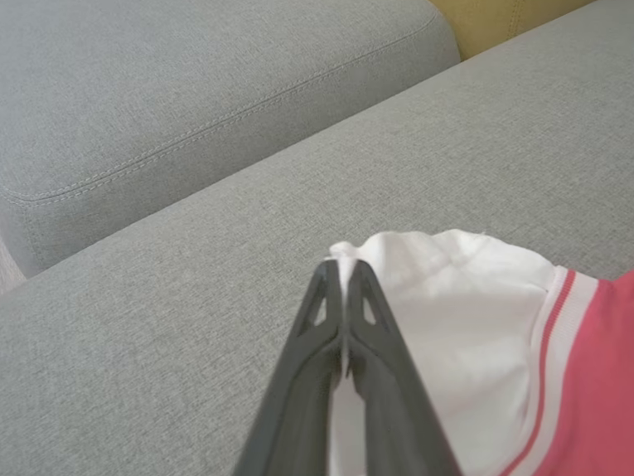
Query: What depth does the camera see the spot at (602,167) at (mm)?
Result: 228 millimeters
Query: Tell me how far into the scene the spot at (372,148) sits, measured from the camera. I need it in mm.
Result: 282 millimeters
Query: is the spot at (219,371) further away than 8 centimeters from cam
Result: yes
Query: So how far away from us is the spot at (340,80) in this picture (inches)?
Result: 17.0 inches
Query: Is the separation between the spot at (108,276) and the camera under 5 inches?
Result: no
